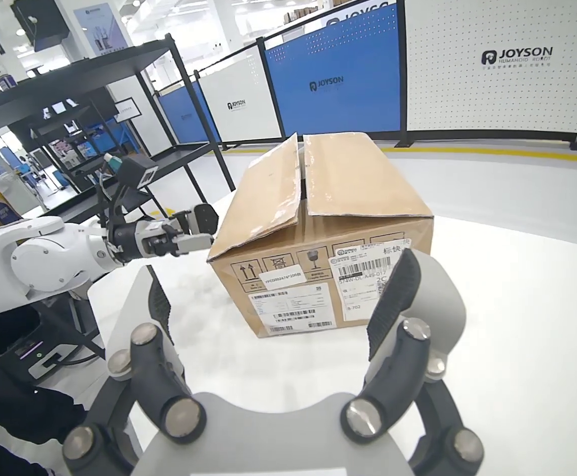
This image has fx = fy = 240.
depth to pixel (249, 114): 10.5 feet
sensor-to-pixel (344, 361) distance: 1.0 feet
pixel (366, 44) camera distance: 6.5 feet
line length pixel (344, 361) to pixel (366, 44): 8.2 feet
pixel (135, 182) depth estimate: 1.0 feet
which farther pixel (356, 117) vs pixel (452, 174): Pixel (356, 117)
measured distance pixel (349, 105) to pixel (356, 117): 0.4 feet
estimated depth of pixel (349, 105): 7.9 feet
